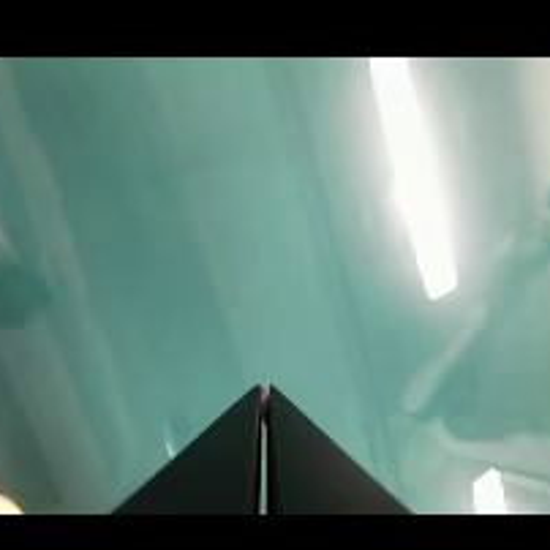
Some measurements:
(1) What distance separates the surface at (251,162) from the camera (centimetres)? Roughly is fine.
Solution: 39
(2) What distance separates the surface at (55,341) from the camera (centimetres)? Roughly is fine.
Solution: 34
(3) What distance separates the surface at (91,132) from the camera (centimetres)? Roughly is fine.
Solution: 35
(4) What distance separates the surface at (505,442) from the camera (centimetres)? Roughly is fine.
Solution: 50
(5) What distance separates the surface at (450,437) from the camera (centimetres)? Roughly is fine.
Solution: 48
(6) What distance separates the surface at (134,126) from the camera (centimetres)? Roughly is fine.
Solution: 36
